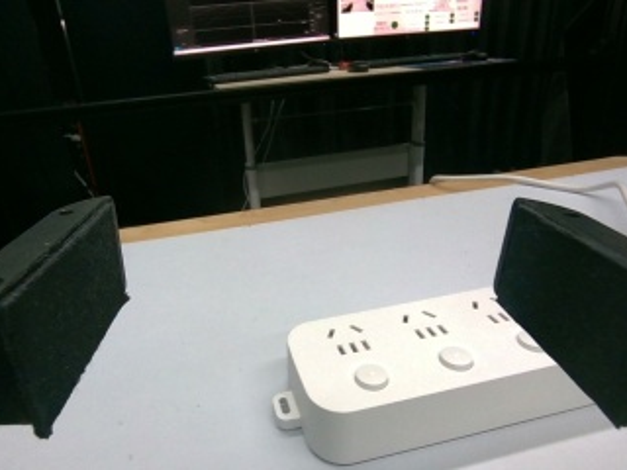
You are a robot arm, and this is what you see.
Can you tell how far the surface at (104, 177) is from the camera in centimeters? Return JSON.
=> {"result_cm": 197.6}
When you look at this photo, can you tell me which of the two, the surface at (212, 253) or the power strip seen at (432, 371), is positioned farther away from the camera that took it? Return JSON.
=> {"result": "surface at (212, 253)"}
is the surface at (573, 286) further away than 19 cm from cam
Return JSON.
=> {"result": false}
What's the depth to the surface at (249, 128) in centimeters? Return JSON.
=> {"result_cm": 172.0}
Estimate how far from the lens the surface at (292, 165) is. (Unit: centimeters) Return JSON.
=> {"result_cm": 196.5}
Of the surface at (610, 271) and the surface at (475, 104), which sits deeper in the scene? Return JSON.
=> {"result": "surface at (475, 104)"}
